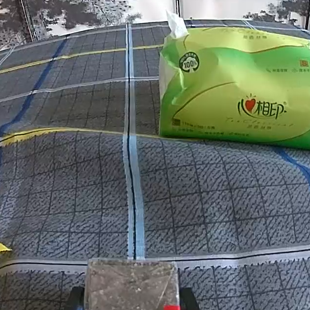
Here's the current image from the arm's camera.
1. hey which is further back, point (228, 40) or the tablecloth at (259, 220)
point (228, 40)
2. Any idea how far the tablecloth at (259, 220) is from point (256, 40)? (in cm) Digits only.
12.6
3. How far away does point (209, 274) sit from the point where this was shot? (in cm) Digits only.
13.0
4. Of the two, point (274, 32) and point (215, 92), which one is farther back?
point (274, 32)
